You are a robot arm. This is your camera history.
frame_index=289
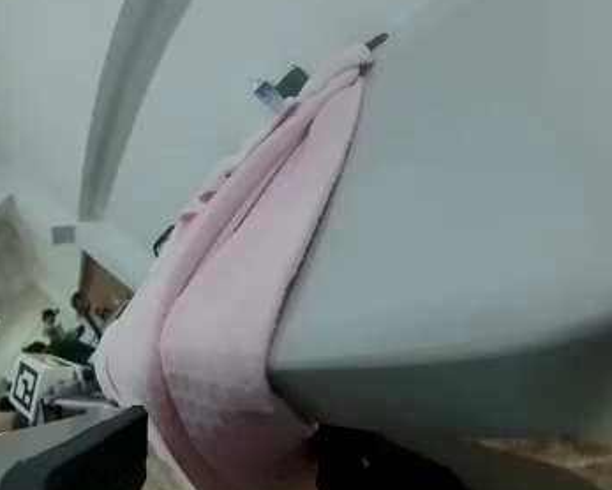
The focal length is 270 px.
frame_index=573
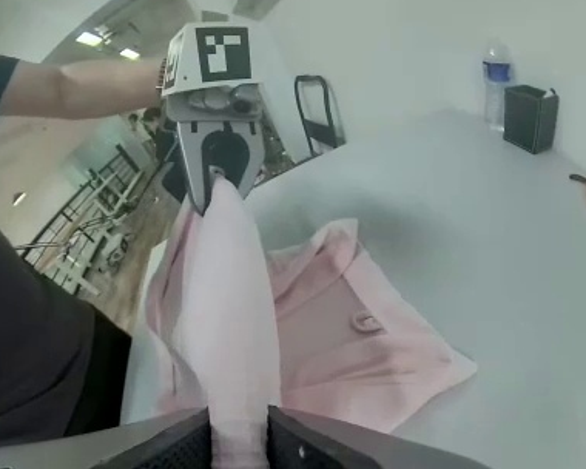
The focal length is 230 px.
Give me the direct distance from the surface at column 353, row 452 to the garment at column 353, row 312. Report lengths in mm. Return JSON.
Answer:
{"value_mm": 230}
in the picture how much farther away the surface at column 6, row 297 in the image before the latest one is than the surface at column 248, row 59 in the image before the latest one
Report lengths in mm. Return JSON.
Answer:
{"value_mm": 1826}
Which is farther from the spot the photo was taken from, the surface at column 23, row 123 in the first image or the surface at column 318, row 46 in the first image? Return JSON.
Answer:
{"value": "surface at column 23, row 123 in the first image"}
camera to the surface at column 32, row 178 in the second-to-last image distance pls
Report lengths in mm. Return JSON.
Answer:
{"value_mm": 1428}
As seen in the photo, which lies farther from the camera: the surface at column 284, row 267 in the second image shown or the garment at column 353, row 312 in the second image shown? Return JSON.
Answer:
{"value": "surface at column 284, row 267 in the second image shown"}
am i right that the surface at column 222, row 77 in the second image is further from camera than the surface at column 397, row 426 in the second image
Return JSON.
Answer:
{"value": true}
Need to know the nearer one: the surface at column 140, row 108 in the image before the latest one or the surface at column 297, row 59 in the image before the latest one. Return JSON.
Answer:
{"value": "surface at column 297, row 59 in the image before the latest one"}
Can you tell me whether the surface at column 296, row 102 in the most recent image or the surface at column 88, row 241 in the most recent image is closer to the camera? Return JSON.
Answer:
{"value": "surface at column 296, row 102 in the most recent image"}
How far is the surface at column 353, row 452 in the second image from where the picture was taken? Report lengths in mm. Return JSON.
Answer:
{"value_mm": 55}
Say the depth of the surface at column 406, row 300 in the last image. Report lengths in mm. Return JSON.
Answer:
{"value_mm": 271}
